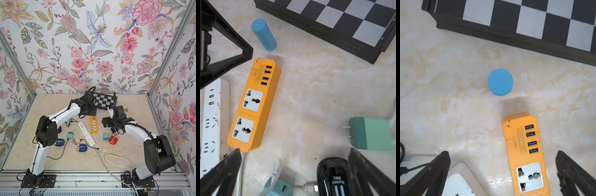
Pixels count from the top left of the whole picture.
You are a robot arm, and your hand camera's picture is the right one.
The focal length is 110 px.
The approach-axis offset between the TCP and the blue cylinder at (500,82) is 0.06m.
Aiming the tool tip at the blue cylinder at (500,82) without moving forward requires 0.00m left and 0.04m up.
